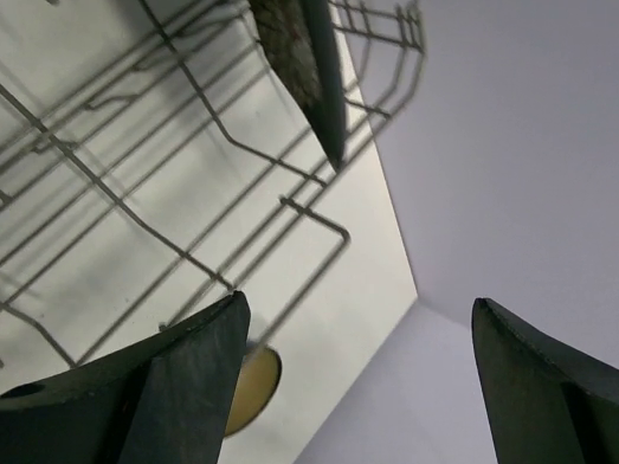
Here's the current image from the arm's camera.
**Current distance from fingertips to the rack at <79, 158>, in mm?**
321 mm.

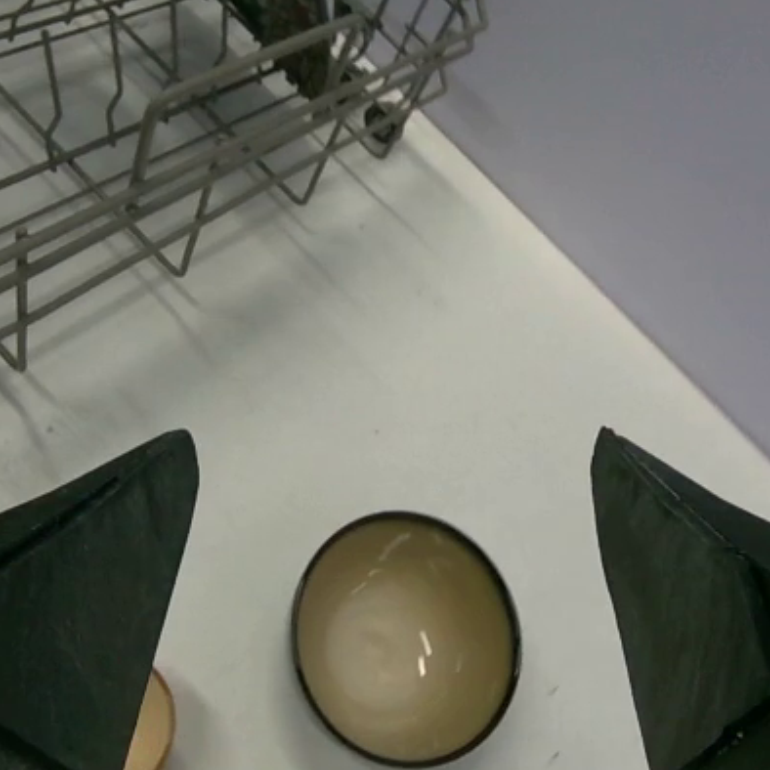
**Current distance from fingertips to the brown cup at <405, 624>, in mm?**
326 mm.

